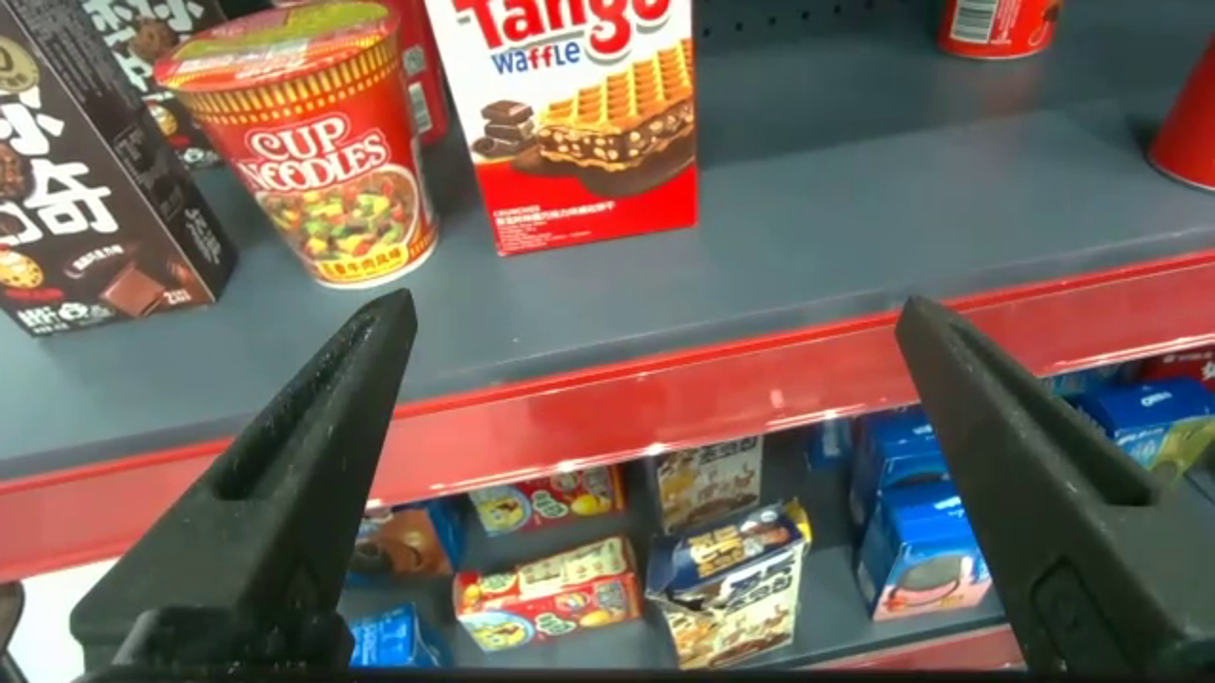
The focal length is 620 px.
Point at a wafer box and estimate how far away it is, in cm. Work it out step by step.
Pixel: (572, 78)
Edge pixels: (463, 127), (693, 117)
Apparent size = √((693 − 463)² + (127 − 117)²) = 230 px
Actual size ≈ 9.4 cm
Distance from the camera = focal length × actual size / apparent size = 620 × 9.4 / 230 = 25.3 cm
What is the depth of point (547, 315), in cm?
25.8
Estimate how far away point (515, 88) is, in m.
0.239
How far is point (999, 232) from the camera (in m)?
0.272
